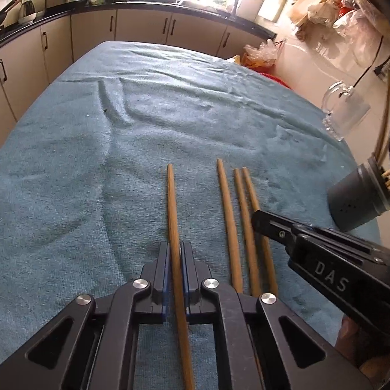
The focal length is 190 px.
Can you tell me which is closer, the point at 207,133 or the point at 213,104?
the point at 207,133

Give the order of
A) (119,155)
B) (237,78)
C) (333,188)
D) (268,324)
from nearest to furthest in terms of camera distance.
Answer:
(268,324) < (119,155) < (333,188) < (237,78)

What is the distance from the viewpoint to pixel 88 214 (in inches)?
4.74

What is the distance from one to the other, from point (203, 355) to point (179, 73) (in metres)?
0.36

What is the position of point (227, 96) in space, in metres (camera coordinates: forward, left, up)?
(0.257, -0.054, 0.153)

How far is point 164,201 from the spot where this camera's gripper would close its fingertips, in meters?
0.04

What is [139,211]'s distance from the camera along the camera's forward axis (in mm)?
134

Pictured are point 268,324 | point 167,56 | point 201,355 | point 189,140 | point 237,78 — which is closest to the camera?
point 268,324

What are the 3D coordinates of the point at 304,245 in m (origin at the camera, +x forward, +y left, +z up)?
(0.088, -0.062, -0.028)

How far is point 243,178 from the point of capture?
0.603 feet

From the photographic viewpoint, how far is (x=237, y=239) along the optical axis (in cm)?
14.7

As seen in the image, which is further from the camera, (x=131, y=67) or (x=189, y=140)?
(x=131, y=67)

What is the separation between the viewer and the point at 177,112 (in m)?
0.20

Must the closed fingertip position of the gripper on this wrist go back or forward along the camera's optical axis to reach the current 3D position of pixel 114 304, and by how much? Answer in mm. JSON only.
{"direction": "back", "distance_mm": 72}

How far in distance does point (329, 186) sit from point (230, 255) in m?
0.23

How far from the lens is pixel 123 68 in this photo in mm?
230

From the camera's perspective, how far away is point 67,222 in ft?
0.37

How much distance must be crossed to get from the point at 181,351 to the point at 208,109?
26.0 centimetres

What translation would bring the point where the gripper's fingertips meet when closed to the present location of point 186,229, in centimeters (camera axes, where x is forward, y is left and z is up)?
(1.1, -0.7, 1.2)

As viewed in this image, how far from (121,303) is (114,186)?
0.10 metres

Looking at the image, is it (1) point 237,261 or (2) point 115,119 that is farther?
(2) point 115,119

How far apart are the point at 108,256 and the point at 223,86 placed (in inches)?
11.96

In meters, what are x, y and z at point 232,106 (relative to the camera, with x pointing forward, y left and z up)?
(0.250, -0.059, 0.132)

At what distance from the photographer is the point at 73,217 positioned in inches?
4.53

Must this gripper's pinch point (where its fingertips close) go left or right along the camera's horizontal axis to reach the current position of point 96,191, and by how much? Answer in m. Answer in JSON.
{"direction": "left", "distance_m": 0.064}

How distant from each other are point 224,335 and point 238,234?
110mm

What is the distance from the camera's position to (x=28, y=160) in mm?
119
